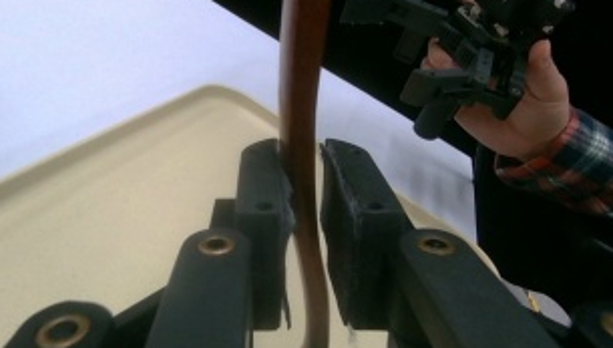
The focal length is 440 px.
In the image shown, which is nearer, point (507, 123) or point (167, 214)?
point (167, 214)

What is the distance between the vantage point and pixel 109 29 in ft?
1.182

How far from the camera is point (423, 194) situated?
1.385 feet

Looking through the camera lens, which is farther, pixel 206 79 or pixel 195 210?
pixel 206 79

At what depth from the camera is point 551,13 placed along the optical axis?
305 mm

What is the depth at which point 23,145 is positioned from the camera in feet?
0.717

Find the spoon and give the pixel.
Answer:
(302, 109)

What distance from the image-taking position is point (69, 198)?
20.4 centimetres

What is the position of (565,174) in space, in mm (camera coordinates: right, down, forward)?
(219, -1, 395)

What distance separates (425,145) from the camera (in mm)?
523

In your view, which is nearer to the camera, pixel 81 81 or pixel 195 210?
pixel 195 210

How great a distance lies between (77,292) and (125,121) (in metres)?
0.113

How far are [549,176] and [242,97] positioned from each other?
0.274 meters

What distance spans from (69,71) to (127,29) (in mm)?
108

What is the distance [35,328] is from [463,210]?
42.8cm

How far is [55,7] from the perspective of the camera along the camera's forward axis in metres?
0.343

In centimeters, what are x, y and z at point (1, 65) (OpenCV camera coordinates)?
(-19.5, -6.9, 25.5)

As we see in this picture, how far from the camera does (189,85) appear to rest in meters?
0.357
